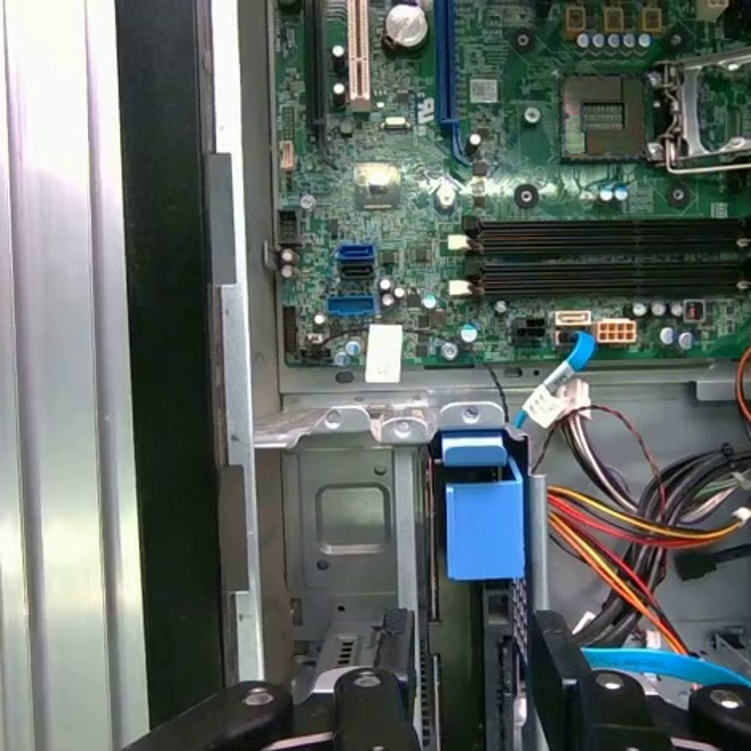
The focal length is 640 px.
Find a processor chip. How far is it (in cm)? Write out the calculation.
Position in the image: (602, 108)
Edges: (561, 118), (644, 118)
Size in pixels = 644 − 561 = 83 px
Real size ≈ 4.0 cm
Depth = focal length × real size ÷ size in pixels = 640 × 4.0 ÷ 83 = 30.8 cm
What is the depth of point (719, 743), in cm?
10.2
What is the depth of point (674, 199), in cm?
30.7
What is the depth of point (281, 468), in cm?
31.9
